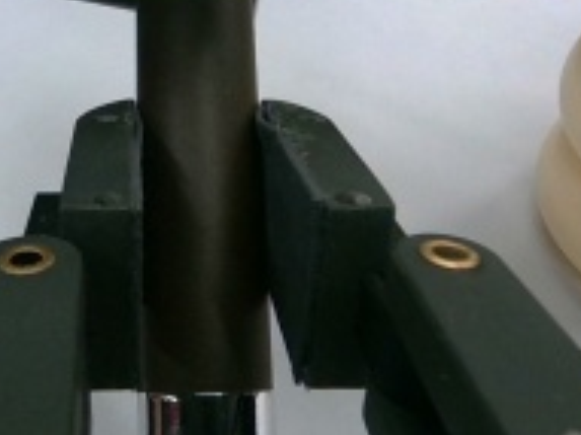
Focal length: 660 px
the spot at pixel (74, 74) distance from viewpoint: 30.8 centimetres
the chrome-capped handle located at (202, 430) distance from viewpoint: 9.3 centimetres
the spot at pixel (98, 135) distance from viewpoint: 9.0 centimetres
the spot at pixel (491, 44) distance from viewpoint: 31.1 centimetres
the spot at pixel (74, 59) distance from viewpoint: 31.7 centimetres
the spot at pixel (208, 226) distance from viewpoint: 9.3 centimetres
